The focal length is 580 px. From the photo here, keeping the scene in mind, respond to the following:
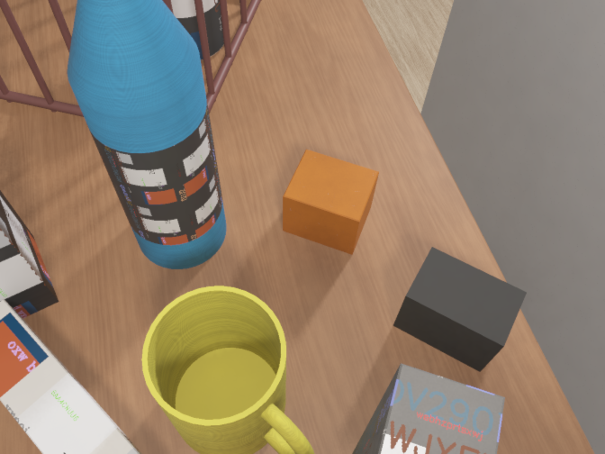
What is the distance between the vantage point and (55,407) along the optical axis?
1.211 feet

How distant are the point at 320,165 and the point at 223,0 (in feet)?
0.625

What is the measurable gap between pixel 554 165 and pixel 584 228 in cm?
10.1

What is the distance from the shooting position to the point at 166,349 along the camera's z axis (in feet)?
1.191

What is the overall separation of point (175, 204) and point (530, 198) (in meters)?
0.699

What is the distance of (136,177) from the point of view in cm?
36.1

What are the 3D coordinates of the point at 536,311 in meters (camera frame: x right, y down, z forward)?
(0.390, 0.141, 0.987)

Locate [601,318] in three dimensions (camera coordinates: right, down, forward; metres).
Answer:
(0.415, 0.127, 0.823)

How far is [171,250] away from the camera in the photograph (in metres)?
0.441

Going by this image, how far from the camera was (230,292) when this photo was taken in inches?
13.63

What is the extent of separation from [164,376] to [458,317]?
0.653ft

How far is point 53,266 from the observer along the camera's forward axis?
46.6 cm

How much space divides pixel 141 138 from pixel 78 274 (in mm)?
184

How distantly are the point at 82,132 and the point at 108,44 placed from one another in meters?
0.275

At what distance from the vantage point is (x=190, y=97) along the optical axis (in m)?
0.329

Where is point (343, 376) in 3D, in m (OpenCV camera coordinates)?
(0.030, 0.110, 0.426)

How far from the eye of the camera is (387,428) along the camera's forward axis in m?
0.207

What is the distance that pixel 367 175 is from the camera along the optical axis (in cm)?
45.7
